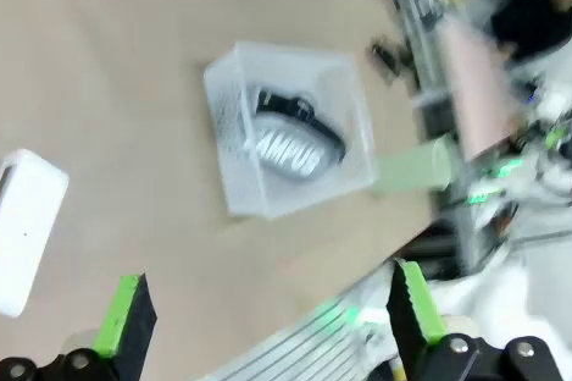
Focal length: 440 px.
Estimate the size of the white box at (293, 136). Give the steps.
True span ≈ 21.6 cm
Edge pixels: (277, 46), (306, 206)
Span in pixels = √((306 − 277)² + (206 − 46)²) = 163 px
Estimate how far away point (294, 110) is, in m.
0.582
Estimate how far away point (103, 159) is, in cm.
46.3
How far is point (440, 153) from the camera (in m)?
0.769
